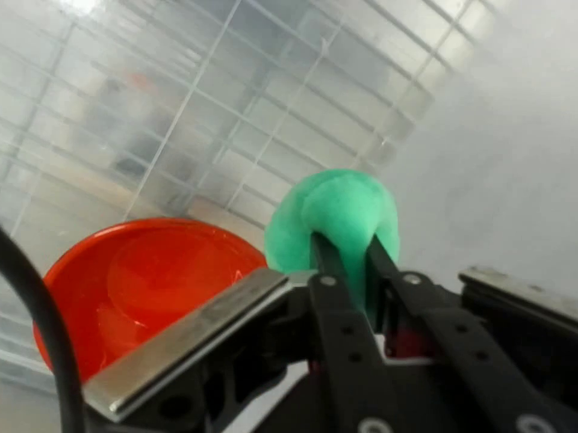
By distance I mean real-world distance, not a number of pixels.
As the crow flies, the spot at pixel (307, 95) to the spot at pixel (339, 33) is 1.6 inches.
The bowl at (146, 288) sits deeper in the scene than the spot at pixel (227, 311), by 8.1 inches.
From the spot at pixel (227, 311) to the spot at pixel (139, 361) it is 1.0 inches.
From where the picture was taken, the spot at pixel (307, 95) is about 11.2 inches away.
